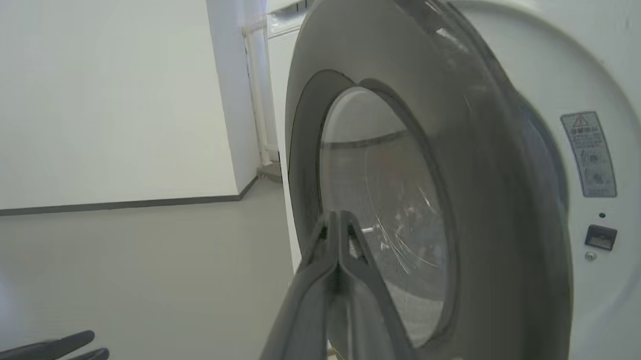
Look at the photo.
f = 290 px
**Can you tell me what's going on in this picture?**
A gripper is held in front of a white front-loading washing machine with its round door open, in a room with pale walls and a grey floor.

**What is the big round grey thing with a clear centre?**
It is the open door of a front-loading washing machine.

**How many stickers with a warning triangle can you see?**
Just one

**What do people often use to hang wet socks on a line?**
Clothes pegs

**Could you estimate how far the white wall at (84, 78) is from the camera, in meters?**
The camera sees the white wall at (84, 78) at a depth of 1.41 m.

